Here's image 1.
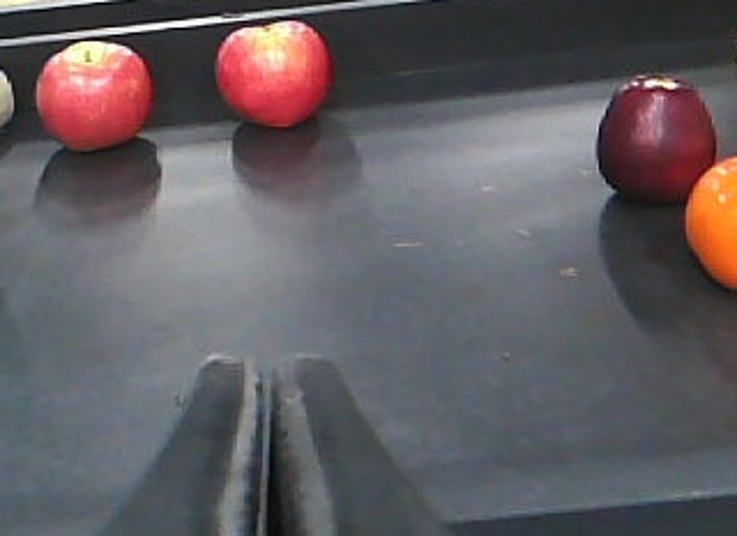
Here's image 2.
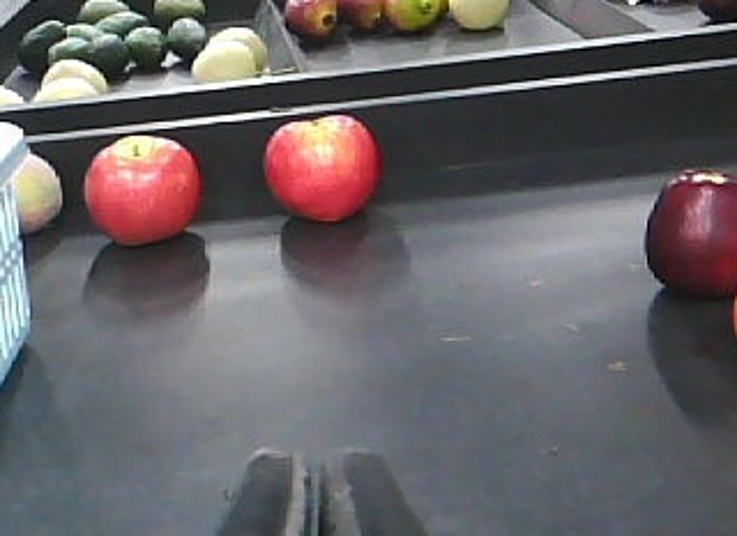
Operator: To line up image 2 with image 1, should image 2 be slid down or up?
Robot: up
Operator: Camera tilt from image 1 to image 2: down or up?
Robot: up
